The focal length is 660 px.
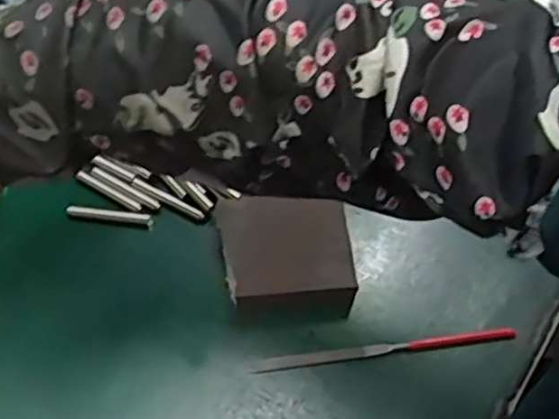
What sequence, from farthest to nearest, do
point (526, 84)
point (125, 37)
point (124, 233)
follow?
point (124, 233) > point (125, 37) > point (526, 84)

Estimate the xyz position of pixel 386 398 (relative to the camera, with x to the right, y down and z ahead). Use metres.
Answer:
(0.062, 0.111, 0.404)

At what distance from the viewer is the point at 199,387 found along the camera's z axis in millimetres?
405

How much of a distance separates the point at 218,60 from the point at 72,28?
0.178 feet

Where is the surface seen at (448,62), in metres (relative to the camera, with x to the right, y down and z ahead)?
(0.056, -0.049, 0.224)

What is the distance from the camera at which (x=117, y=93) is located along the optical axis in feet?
0.789

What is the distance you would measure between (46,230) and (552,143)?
34.5cm

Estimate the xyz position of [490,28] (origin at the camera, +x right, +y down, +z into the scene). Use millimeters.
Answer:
(70, -60, 225)

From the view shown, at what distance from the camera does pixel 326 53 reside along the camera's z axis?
0.233m

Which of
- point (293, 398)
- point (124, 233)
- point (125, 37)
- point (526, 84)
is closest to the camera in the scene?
point (526, 84)

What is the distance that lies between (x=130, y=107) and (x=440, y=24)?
0.113 metres

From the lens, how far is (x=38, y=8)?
24.0 centimetres

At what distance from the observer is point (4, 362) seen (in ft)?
1.361

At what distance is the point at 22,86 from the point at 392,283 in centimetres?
28.2

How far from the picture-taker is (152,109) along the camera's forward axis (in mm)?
242

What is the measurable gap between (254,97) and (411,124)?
0.182 ft

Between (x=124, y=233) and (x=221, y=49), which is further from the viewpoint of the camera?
(x=124, y=233)

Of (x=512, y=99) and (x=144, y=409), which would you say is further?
(x=144, y=409)

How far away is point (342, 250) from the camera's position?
0.424 meters

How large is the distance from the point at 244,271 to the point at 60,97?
198mm

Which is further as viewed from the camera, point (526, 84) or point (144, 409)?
point (144, 409)

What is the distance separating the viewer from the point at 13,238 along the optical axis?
445mm

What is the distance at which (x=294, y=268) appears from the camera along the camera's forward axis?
41.3 centimetres
